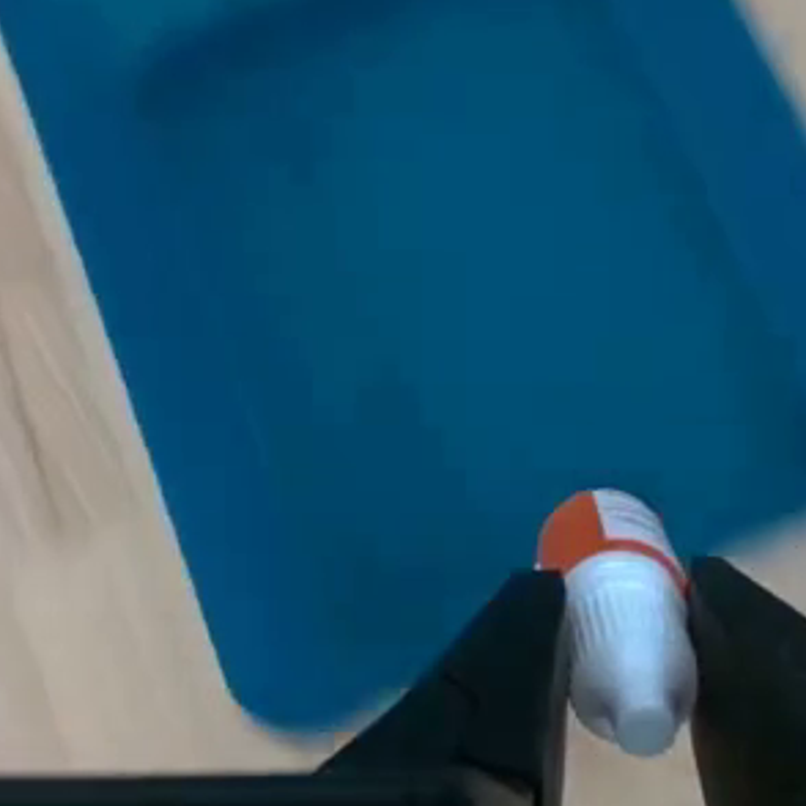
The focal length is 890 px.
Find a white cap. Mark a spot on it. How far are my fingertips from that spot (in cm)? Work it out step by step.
Where the fingertips would meet: pixel (620, 592), depth ≈ 10.9 cm
White cap: pixel (631, 684), depth ≈ 9.1 cm
Ahead = object depth − fingertip depth = 9.1 − 10.9 = -1.8 cm
Right of the fingertips ≈ -0.1 cm
Down from the fingertips ≈ 0.6 cm
Straight-line distance = √(ahead² + right² + down²) = √((-1.8)² + (-0.1)² + 0.6²) = 1.9 cm
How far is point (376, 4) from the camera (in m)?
0.311
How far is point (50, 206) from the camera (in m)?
0.305
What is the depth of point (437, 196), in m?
0.297
